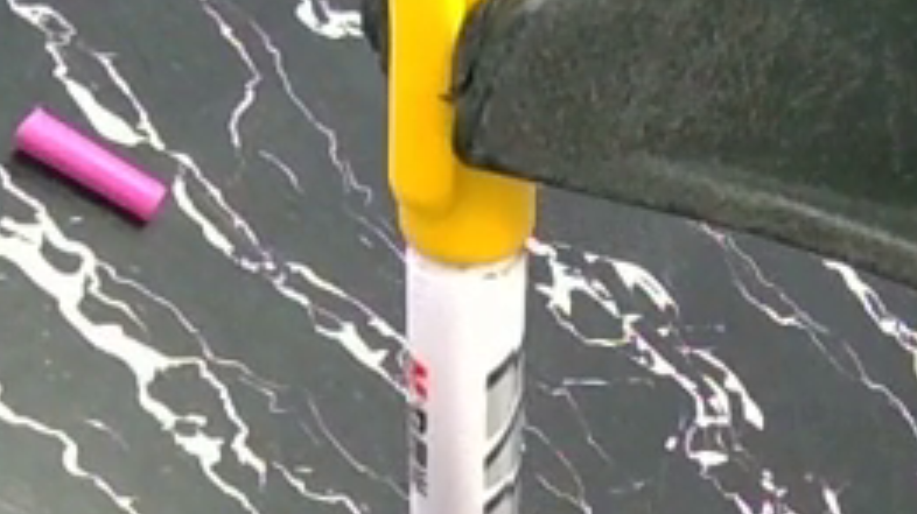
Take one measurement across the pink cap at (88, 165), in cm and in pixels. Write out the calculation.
Physical span: about 4.3 cm
Edges: (21, 124), (158, 208)
Span in the image = sqrt((158 - 21)^2 + (208 - 124)^2) = 161 px
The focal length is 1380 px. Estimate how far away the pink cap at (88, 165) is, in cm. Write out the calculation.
Distance = focal length * physical span / span in the image = 1380 * 4.3 / 161 = 36.9 cm
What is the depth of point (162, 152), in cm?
40.7
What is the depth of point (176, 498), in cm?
35.7
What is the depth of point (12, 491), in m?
0.335
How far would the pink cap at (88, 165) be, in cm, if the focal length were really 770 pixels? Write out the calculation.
Distance = focal length * physical span / span in the image = 770 * 4.3 / 161 = 20.6 cm
